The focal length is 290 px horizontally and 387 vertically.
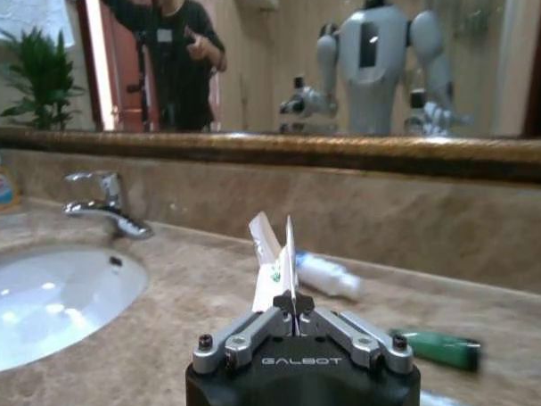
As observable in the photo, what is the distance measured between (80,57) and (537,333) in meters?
1.98

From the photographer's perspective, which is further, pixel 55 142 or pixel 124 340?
pixel 55 142

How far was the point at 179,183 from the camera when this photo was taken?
0.68m

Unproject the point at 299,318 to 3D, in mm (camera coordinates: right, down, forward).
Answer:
(17, 51, 169)

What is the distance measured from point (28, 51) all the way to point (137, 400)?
1.31 m

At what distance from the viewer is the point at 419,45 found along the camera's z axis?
1.13 meters

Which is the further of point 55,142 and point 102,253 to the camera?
point 55,142

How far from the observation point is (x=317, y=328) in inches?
6.03

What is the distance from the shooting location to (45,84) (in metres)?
1.16

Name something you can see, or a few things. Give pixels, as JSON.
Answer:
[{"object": "flat white tube", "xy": [276, 258]}]

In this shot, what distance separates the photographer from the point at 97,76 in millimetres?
1689

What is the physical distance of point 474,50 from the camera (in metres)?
1.97

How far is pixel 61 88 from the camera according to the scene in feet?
3.84

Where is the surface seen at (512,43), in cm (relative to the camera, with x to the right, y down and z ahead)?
(109.9, -54.3, 128.2)

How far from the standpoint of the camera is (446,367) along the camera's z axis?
316 mm

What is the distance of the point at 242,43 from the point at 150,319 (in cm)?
227.1

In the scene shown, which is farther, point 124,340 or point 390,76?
point 390,76

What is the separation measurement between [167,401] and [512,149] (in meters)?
0.50
